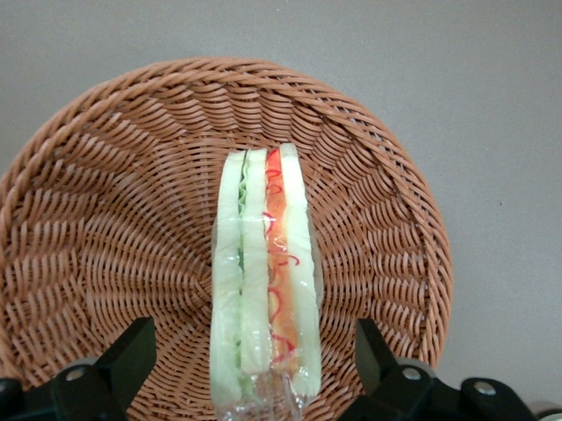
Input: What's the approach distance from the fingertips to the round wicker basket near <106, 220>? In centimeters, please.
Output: 8.8
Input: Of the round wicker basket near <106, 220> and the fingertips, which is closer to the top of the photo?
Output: the round wicker basket near <106, 220>
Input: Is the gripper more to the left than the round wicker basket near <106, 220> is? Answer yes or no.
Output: no
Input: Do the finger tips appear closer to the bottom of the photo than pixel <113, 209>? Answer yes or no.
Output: yes
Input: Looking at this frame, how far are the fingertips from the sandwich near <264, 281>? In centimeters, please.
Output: 2.1
